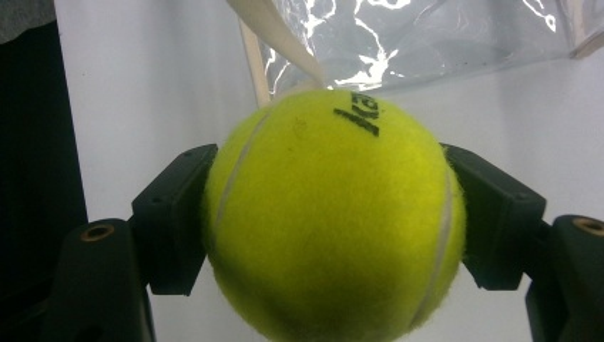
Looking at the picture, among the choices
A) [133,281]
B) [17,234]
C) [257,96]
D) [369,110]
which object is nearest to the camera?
[133,281]

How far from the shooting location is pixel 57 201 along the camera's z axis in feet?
1.01

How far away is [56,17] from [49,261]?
0.23 metres

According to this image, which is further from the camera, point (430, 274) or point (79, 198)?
point (79, 198)

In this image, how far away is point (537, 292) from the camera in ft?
0.22

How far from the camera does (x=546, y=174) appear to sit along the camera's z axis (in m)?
0.23

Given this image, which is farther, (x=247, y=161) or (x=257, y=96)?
(x=257, y=96)

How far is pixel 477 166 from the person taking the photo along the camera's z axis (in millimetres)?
86

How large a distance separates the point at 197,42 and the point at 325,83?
0.10 m

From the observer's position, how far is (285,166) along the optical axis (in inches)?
2.68

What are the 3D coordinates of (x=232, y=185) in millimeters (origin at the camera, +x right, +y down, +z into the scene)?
(-16, 3, 70)

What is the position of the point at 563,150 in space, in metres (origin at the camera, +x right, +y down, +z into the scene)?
(0.196, -0.015, 0.230)

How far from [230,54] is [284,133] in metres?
0.19

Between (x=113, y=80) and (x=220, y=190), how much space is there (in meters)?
0.23

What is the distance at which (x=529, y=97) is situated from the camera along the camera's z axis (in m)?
0.23

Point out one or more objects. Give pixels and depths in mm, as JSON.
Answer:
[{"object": "ball", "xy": [331, 214], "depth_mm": 63}, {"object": "bag", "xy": [428, 43], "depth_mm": 236}]

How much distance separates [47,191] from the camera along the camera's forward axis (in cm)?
30.9

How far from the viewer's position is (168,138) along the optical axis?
24.0 centimetres
